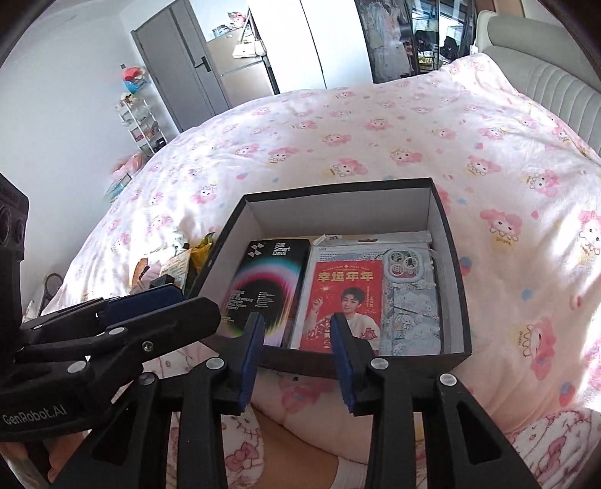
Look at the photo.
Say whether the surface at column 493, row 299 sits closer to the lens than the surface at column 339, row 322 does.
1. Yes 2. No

2. No

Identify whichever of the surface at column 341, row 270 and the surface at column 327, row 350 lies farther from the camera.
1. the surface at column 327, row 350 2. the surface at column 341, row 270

2. the surface at column 341, row 270

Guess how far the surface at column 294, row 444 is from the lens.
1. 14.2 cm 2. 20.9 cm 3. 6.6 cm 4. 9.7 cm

2. 20.9 cm

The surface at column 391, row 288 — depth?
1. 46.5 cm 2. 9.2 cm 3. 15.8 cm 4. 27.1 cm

4. 27.1 cm

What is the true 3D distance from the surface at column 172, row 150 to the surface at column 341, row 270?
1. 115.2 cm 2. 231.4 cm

1. 115.2 cm

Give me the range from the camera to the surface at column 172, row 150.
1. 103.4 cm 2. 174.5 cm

1. 103.4 cm

